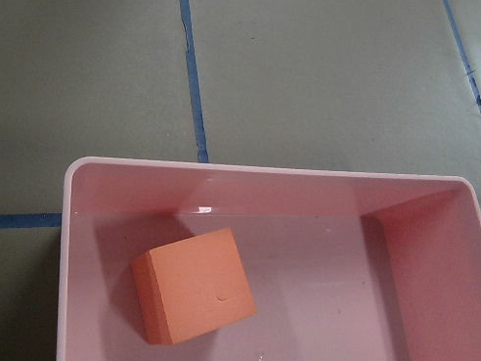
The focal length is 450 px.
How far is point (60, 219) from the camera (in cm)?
34.3
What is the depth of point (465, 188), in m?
0.378
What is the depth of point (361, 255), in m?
0.431
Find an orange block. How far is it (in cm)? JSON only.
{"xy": [194, 291], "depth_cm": 30.1}
